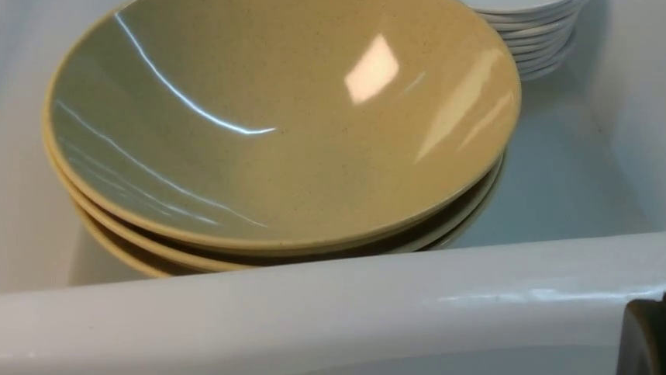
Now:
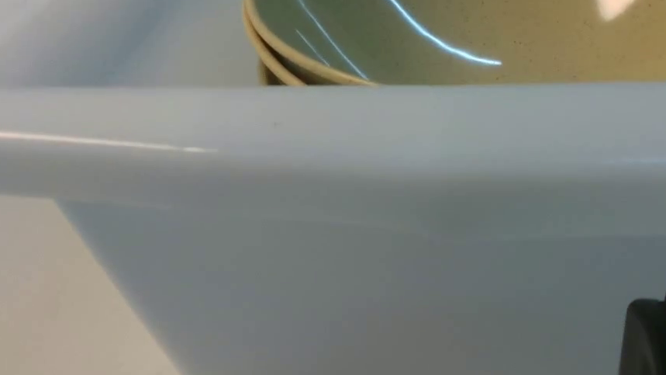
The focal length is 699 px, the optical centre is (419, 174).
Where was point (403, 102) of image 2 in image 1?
[179, 296]
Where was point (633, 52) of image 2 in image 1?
[387, 109]
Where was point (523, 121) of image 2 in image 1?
[261, 306]
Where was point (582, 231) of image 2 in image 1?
[304, 370]
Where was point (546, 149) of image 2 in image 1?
[275, 330]
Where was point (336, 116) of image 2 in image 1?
[132, 314]
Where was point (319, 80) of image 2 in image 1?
[118, 215]
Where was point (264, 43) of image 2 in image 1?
[67, 177]
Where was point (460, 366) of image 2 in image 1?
out of view
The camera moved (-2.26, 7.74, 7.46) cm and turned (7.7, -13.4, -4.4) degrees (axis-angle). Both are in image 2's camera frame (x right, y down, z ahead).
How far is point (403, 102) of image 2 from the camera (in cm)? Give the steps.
Same point in image 1: (179, 296)
Lens distortion: small
Without the rotation = (179, 296) rotated by (-7.7, 13.4, 4.4) degrees = (335, 374)
Shift in y = 374 - 102 = 272 px
Pixels from centre = 374 - 174 = 200 px
Depth = (focal length × move down - pixels from centre × move ahead) / shift = (699 × 7.74 - 200 × 7.46) / 272 = (5410.26 - 1492) / 272 = 3918.26 / 272 = 14.4 cm
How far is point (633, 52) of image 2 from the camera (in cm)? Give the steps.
Same point in image 1: (387, 109)
Lens distortion: small
Without the rotation = (387, 109) rotated by (-7.7, 13.4, 4.4) degrees = (554, 207)
Shift in y = 207 - 52 = 155 px
Pixels from centre = 207 - 174 = 33 px
Depth = (focal length × move down - pixels from centre × move ahead) / shift = (699 × 7.74 - 33 × 7.46) / 155 = (5410.26 - 246.18) / 155 = 5164.08 / 155 = 33.3 cm
